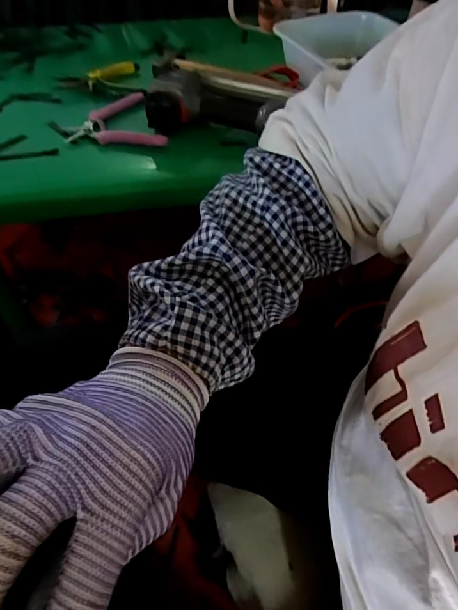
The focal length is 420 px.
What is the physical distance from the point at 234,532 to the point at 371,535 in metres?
0.221

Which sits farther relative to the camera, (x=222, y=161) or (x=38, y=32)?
(x=38, y=32)

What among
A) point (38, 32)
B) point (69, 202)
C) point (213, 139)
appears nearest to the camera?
point (69, 202)

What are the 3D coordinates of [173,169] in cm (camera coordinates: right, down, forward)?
(-7.2, -17.5, 53.9)

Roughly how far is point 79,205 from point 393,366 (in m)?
0.432

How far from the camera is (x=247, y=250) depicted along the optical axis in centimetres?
27.7

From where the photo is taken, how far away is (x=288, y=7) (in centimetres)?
82.5

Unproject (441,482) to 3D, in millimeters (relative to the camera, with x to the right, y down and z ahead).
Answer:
(109, 91, 214)

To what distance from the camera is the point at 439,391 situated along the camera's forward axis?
209 mm

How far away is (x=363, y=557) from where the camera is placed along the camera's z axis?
282 mm

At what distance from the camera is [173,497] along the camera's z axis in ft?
0.648

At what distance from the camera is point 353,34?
73.6cm

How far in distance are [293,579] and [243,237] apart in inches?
14.64

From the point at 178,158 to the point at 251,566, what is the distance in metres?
0.487

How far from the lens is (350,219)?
0.307m

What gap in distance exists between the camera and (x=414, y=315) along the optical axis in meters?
0.236

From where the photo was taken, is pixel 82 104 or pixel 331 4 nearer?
pixel 82 104

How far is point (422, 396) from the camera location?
0.218 meters

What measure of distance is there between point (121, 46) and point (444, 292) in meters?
0.823

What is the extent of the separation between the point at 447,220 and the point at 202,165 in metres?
0.387

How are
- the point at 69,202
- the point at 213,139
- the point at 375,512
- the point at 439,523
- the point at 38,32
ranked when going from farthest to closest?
1. the point at 38,32
2. the point at 213,139
3. the point at 69,202
4. the point at 375,512
5. the point at 439,523

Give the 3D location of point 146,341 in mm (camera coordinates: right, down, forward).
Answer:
(-47, 21, 240)

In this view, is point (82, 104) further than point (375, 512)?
Yes
